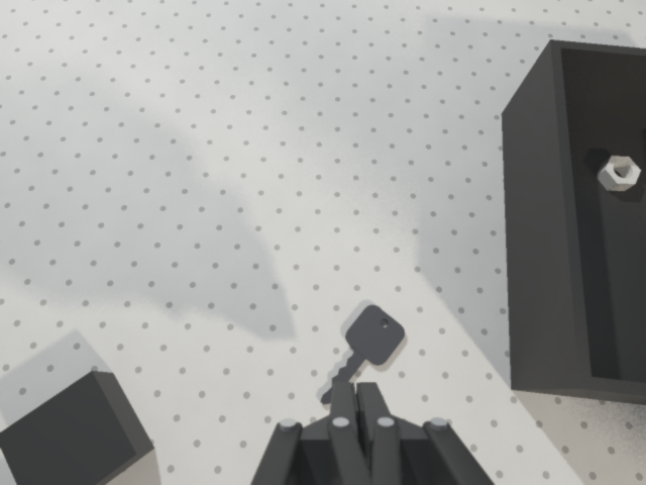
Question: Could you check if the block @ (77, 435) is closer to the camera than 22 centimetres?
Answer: yes

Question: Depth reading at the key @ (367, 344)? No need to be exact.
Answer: 20 centimetres

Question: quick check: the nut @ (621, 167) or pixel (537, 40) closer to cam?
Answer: the nut @ (621, 167)

